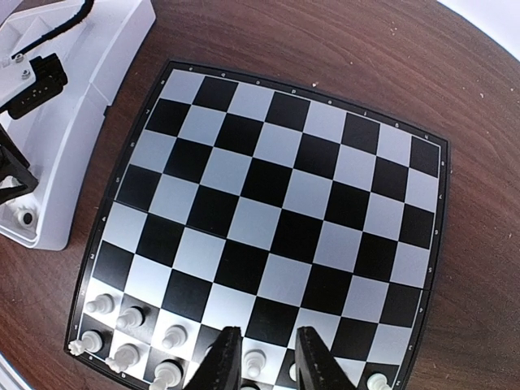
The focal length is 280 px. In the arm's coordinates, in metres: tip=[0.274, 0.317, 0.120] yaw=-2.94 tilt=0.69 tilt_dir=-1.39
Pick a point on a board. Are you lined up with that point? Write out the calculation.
Board: at (270, 207)
Spot straight below the gripper: (266, 307)
Gap right in the picture ≈ 0.003 m
Gap up in the picture ≈ 0.072 m
Picture right, in the arm's axes = (cos(yaw), sin(yaw)) = (cos(-2.94), sin(-2.94)) = (-0.980, -0.200)
Picture up, in the arm's axes = (-sin(yaw), cos(yaw)) = (0.200, -0.980)
Move = gap right * picture right + gap up * picture up = 0.003 * (-0.980, -0.200) + 0.072 * (0.200, -0.980) = (0.011, -0.071) m
Target = tip + move = (0.274, 0.317) + (0.011, -0.071) = (0.285, 0.246) m
Distance to move = sqrt(0.011^2 + (-0.071)^2) = 0.072 m
Lined up (within 0.02 m)? 0.072 >= 0.02, so no
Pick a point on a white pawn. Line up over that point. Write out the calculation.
White pawn: at (91, 341)
Spot straight below the gripper: (266, 307)
Gap right in the picture ≈ -0.134 m
Gap up in the picture ≈ -0.036 m
Picture right, in the arm's axes = (cos(yaw), sin(yaw)) = (cos(-2.94), sin(-2.94)) = (-0.980, -0.200)
Picture up, in the arm's axes = (-sin(yaw), cos(yaw)) = (0.200, -0.980)
Move = gap right * picture right + gap up * picture up = -0.134 * (-0.980, -0.200) + (-0.036) * (0.200, -0.980) = (0.124, 0.062) m
Target = tip + move = (0.274, 0.317) + (0.124, 0.062) = (0.398, 0.379) m
Distance to move = sqrt(0.124^2 + 0.062^2) = 0.139 m
Already lined up (within 0.02 m)? 0.139 >= 0.02, so no
